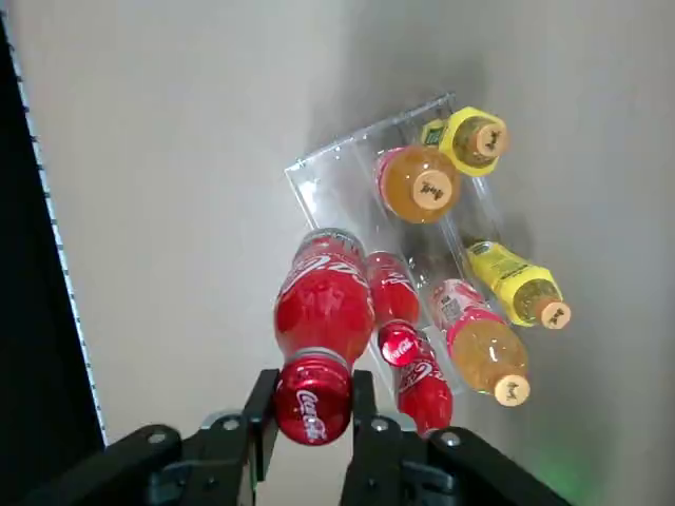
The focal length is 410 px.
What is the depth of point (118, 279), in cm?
63.6
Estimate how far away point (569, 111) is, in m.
0.556
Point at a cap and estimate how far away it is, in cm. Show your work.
Pixel: (312, 395)
Endpoints: (312, 352), (312, 445)
Size in pixels = 445 - 352 = 93 px
Real size ~ 3.1 cm
Distance from the camera = focal length * real size / size in pixels = 410 * 3.1 / 93 = 13.7 cm
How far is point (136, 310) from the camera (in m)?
0.648
